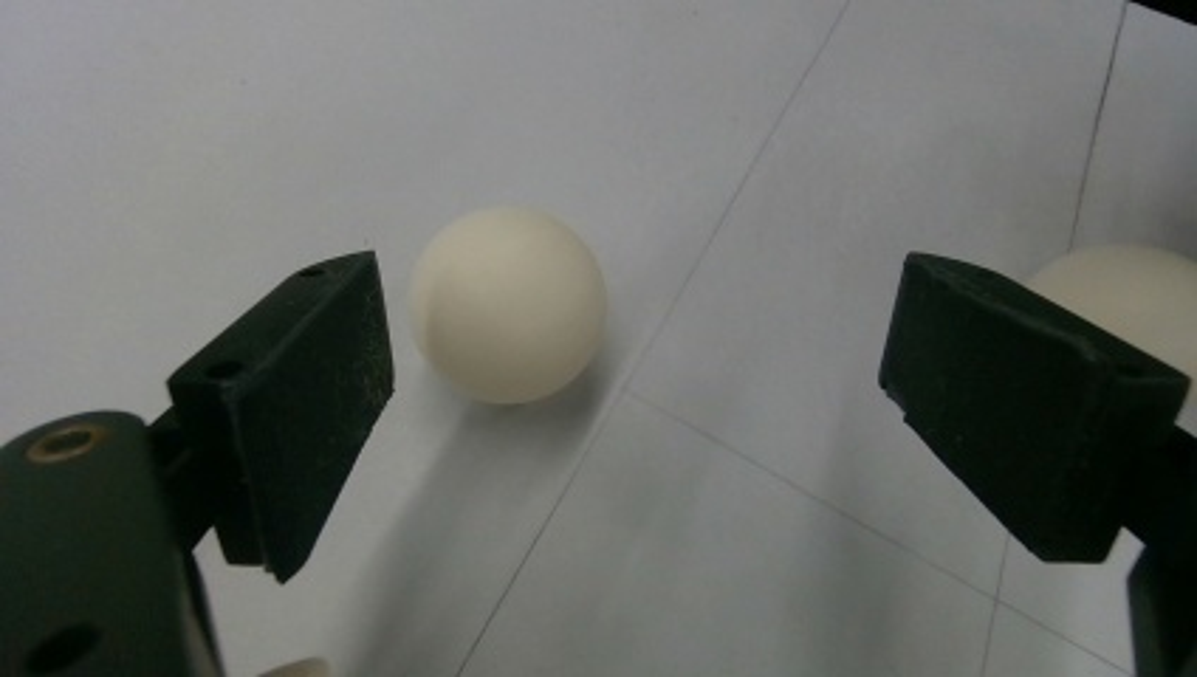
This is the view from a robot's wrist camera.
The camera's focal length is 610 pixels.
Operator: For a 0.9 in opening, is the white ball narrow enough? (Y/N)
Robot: N.
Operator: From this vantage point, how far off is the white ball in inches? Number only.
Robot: 4.3
